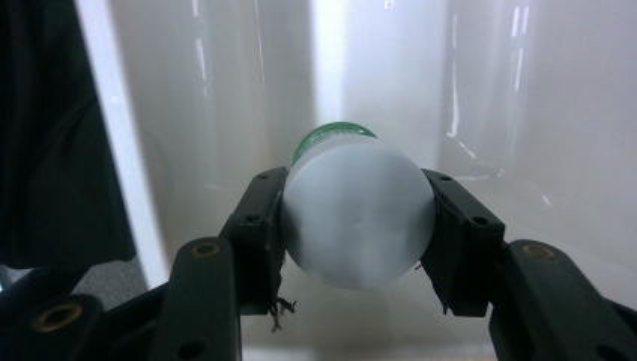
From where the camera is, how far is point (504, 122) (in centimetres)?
20.0

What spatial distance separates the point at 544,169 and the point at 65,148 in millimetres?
338

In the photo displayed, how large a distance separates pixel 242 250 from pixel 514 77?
0.637 feet

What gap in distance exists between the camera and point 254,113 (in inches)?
7.88

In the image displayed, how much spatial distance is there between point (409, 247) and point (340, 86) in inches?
5.22

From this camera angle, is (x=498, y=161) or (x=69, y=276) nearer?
(x=498, y=161)

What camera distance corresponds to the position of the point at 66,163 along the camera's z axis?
0.246 meters

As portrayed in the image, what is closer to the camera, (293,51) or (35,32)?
(293,51)

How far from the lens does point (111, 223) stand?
258 millimetres

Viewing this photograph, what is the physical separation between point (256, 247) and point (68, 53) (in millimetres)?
252

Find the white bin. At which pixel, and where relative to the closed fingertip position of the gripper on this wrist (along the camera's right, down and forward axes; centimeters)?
(528, 113), offset (11.9, -4.7, 8.5)

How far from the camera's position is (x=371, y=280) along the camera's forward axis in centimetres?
8.8

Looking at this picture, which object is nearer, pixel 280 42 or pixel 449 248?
pixel 449 248

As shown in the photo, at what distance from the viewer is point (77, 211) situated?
25.7 cm

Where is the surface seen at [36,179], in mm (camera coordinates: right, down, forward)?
(-215, 0, 248)

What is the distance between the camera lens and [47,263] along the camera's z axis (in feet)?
0.945

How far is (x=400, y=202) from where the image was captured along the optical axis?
0.273 feet

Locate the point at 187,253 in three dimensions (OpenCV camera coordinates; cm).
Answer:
(-2.8, 1.5, 6.8)
